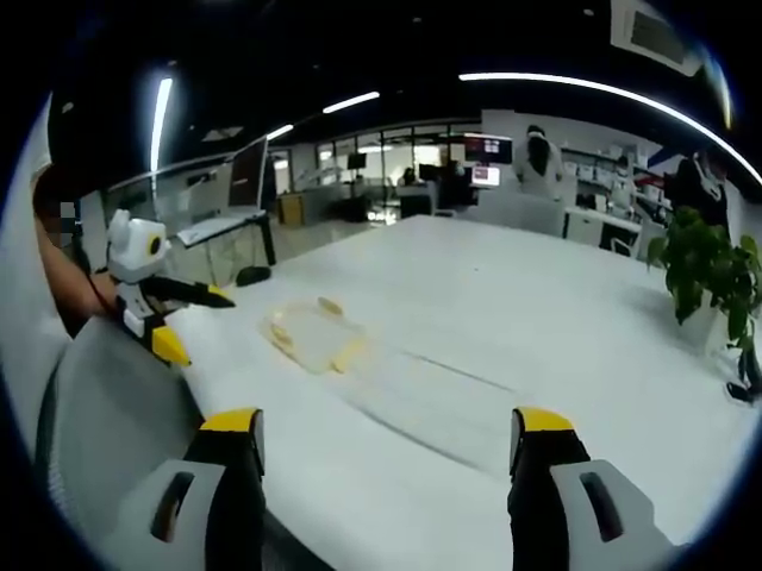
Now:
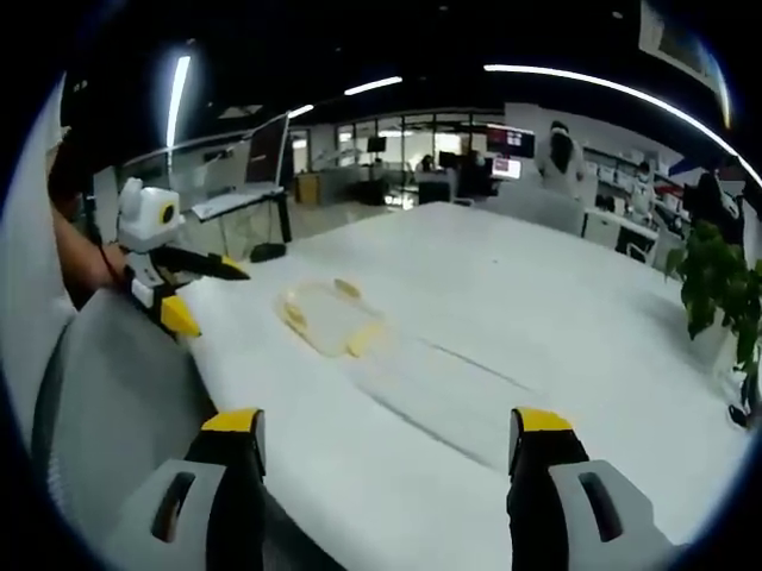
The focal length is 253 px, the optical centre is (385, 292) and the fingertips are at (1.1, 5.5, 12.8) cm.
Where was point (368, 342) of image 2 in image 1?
[352, 357]
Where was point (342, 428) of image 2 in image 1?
[332, 441]
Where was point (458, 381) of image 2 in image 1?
[444, 389]
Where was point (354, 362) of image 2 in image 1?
[339, 378]
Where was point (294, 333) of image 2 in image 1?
[282, 354]
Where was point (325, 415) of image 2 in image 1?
[315, 430]
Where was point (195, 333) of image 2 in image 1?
[186, 362]
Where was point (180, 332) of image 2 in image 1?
[171, 361]
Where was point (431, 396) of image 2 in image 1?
[417, 406]
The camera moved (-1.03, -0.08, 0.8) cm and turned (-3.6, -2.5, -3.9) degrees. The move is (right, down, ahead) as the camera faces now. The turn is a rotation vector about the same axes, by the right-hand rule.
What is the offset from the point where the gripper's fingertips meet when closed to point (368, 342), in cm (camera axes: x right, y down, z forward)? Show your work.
In image 1: (352, 357)
Lens distortion: small
With the camera's turn undone = (352, 357) rotated by (3.6, 2.5, 3.9) degrees = (360, 338)
Disparity in x = 360 - 368 = -8 px, too small to triangulate
Estimated depth ≈ 32.2 cm
Right of the camera = (x - centre x) * depth / focal length = (368 - 385) * 32.2 / 253 = -2.2 cm
Down from the camera = (y - centre y) * depth / focal length = (342 - 292) * 32.2 / 253 = 6.4 cm
From the fingertips = (right, down, depth) - fingertips = (-2.2, 6.4, 32.2) - (1.1, 5.5, 12.8) = (-3.3, 0.9, 19.4) cm
Would closing now pinch that exact spot? no
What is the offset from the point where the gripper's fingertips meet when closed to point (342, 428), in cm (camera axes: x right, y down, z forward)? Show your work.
In image 1: (332, 441)
Lens distortion: too large to triangulate
Estimated depth ≈ 21.4 cm
Right of the camera ≈ -4.1 cm
Down from the camera ≈ 13.0 cm
From the fingertips = (right, down, depth) - fingertips = (-4.1, 13.0, 21.4) - (1.1, 5.5, 12.8) = (-5.2, 7.5, 8.6) cm
Would closing now pinch that exact spot? no
